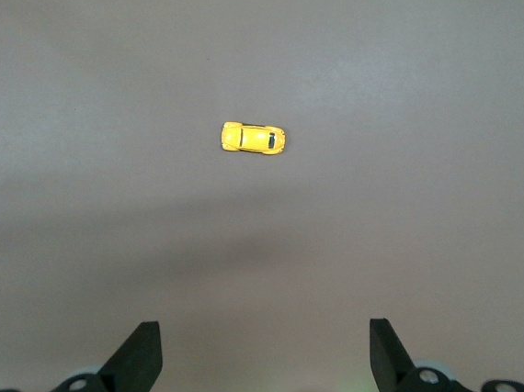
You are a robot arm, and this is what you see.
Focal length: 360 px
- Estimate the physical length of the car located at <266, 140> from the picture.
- approx. 4.0 in
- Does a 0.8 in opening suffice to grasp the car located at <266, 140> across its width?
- no
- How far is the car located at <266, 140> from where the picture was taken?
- approx. 22.9 in
